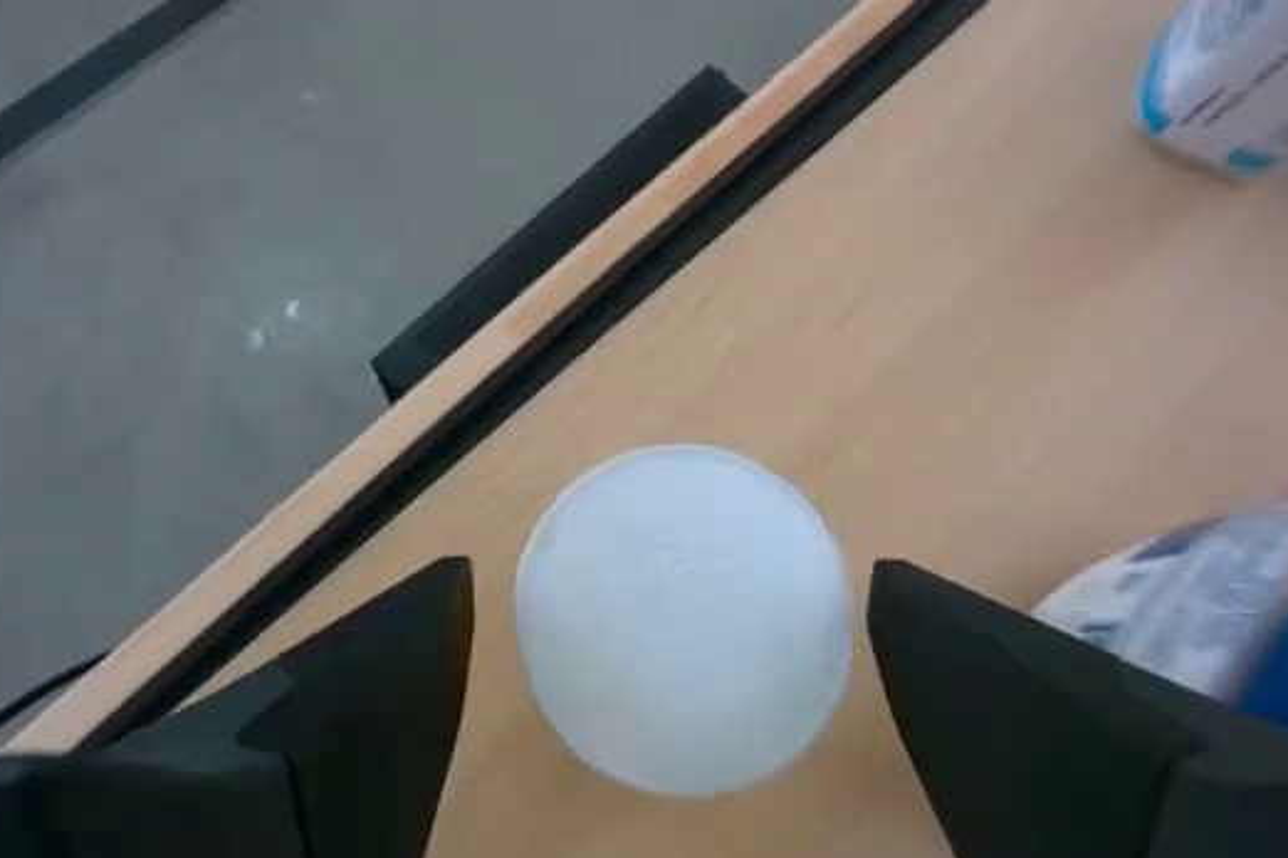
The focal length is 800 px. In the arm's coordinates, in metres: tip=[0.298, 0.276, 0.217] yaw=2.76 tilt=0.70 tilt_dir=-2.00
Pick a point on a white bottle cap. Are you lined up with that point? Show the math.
White bottle cap: pixel (686, 614)
Where the gripper would land if lowered vertically: (676, 592)
Gap right in the image ≈ 0.001 m
Gap up in the image ≈ -0.004 m
Image right, in the arm's axes = (cos(yaw), sin(yaw)) = (cos(2.76), sin(2.76)) = (-0.928, 0.372)
Image up, in the arm's axes = (-sin(yaw), cos(yaw)) = (-0.372, -0.928)
Move = gap right * image right + gap up * image up = 0.001 * (-0.928, 0.372) + (-0.004) * (-0.372, -0.928) = (0.001, 0.004) m
Goal = tip + move = (0.298, 0.276) + (0.001, 0.004) = (0.299, 0.280) m
Length of the move = sqrt(0.001^2 + 0.004^2) = 0.004 m
Lined up (within 0.02 m)? 0.004 < 0.02, so yes
